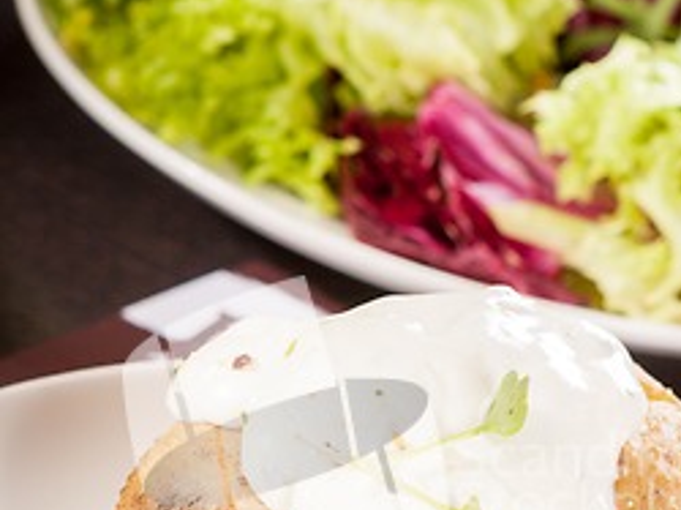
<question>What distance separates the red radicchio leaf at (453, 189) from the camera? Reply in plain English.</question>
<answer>The camera is separated from the red radicchio leaf at (453, 189) by 75.8 cm.</answer>
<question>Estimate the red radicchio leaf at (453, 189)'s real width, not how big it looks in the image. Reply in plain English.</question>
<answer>Edge to edge, the red radicchio leaf at (453, 189) spans 4.0 cm.</answer>
